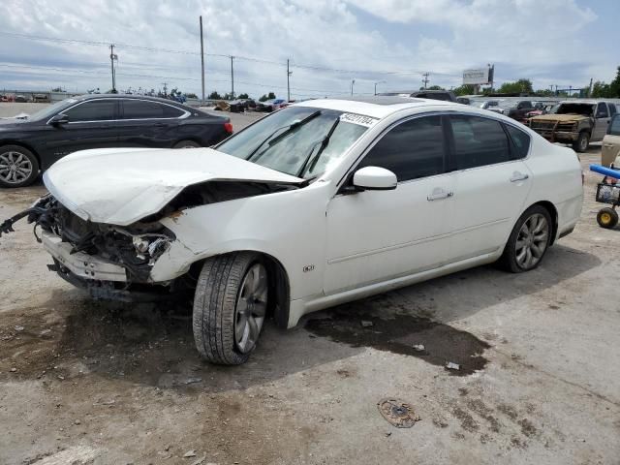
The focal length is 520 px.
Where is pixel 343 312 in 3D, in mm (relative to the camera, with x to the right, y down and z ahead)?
(265, 633, 4152)

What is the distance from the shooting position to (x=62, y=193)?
3.28m

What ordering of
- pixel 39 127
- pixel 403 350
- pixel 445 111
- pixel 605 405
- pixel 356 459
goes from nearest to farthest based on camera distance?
pixel 356 459 → pixel 605 405 → pixel 403 350 → pixel 445 111 → pixel 39 127

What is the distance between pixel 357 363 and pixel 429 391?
496 mm

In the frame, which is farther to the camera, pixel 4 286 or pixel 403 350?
pixel 4 286

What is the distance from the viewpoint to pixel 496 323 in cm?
411

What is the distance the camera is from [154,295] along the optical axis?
328 cm

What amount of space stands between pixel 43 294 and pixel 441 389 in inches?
125

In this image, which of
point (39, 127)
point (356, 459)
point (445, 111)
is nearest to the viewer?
point (356, 459)

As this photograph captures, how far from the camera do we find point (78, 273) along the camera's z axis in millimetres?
3162

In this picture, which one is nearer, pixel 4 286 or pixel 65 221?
pixel 65 221

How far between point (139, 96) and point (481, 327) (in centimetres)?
757

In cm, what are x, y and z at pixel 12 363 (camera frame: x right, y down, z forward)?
(-184, 81, 324)

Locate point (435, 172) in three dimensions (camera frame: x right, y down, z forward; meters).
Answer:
(0.99, -0.47, 4.12)

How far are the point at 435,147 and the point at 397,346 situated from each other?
161cm

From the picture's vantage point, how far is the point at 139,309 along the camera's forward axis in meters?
4.00

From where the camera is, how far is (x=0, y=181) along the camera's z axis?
8484mm

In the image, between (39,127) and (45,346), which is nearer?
(45,346)

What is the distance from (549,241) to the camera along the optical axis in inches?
210

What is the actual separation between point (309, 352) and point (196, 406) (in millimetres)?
910

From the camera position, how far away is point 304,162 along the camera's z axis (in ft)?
12.3

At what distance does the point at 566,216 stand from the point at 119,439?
4.63m

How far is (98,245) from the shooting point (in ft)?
10.5
